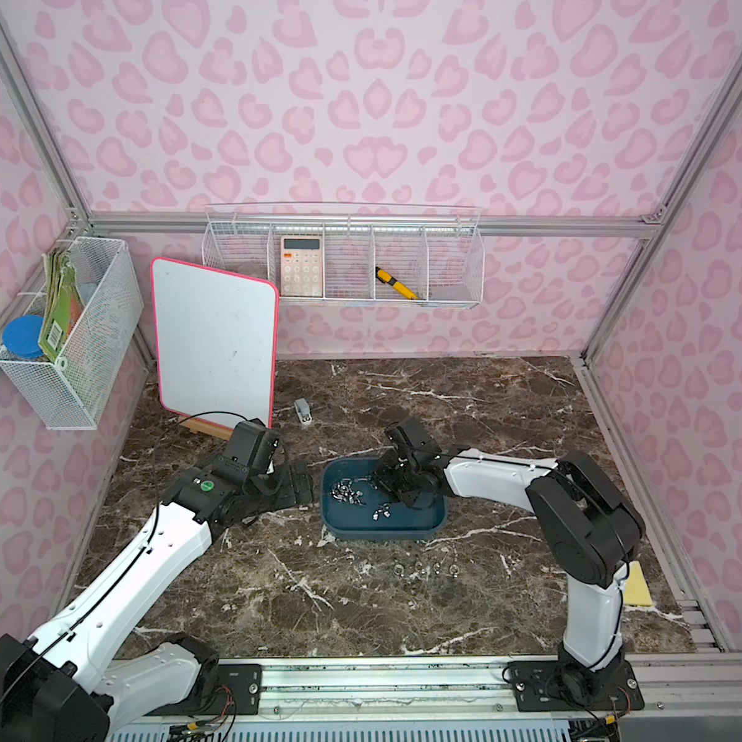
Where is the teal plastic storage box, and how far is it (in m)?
(354, 505), 0.958 m
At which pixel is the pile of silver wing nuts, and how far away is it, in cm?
(343, 490), 97.0 cm
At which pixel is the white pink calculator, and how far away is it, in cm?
(302, 256), 96.3 cm
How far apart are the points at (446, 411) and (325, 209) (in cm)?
53.7
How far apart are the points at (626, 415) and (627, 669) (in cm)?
59.6
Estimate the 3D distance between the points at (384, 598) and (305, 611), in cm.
14.4
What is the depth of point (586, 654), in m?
0.63
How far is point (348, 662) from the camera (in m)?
0.78
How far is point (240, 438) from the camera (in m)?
0.60
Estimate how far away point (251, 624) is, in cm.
81.6
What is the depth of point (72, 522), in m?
0.95
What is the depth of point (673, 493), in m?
0.98
